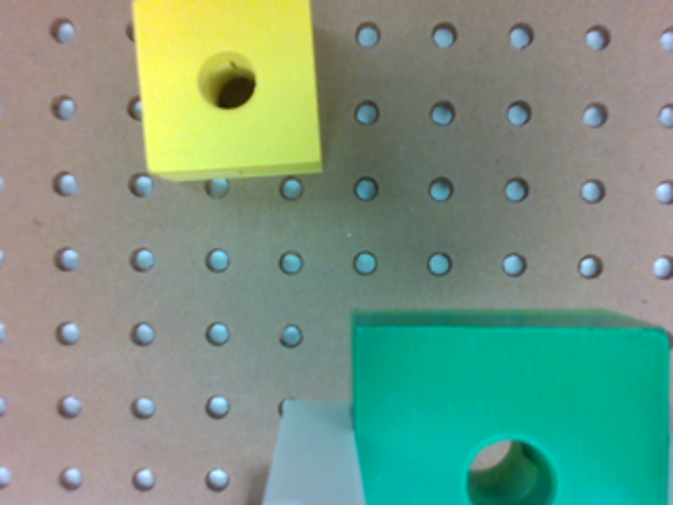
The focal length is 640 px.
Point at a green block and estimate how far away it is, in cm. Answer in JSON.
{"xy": [568, 384], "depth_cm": 12.2}
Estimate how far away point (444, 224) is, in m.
0.22
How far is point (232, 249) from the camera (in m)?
0.22
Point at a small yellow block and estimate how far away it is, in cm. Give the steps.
Pixel: (228, 66)
Edge pixels: (141, 92), (315, 81)
Apparent size = √((315 − 141)² + (92 − 81)²) = 174 px
True size ≈ 5.0 cm
Distance = focal length × true size / apparent size = 640 × 5.0 / 174 = 18.4 cm
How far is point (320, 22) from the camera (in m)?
0.21
